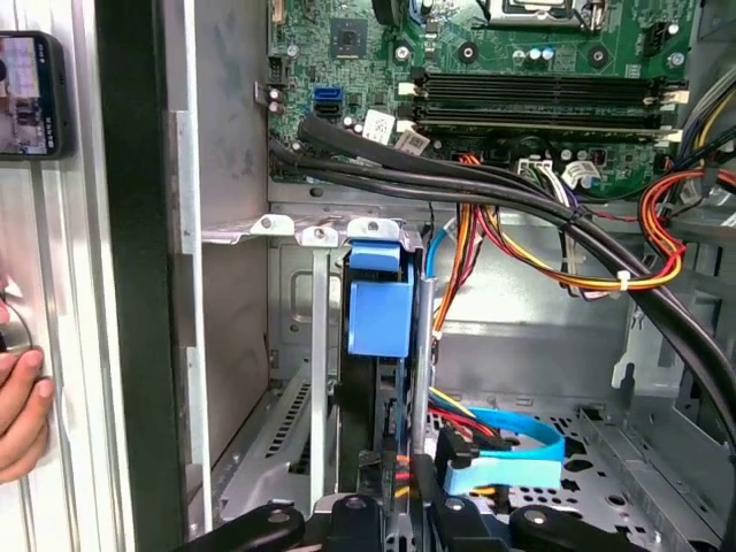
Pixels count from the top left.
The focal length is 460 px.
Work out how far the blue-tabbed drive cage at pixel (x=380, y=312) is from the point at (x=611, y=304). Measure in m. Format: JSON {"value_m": 0.219}
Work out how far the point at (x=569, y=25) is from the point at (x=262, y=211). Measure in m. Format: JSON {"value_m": 0.211}
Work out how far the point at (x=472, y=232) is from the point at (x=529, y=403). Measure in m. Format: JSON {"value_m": 0.155}
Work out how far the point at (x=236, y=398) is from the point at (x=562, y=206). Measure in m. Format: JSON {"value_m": 0.196}
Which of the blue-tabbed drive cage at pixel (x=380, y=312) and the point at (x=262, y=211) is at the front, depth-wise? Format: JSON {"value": "blue-tabbed drive cage at pixel (x=380, y=312)"}
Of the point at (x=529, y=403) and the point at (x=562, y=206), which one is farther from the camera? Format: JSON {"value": "point at (x=529, y=403)"}
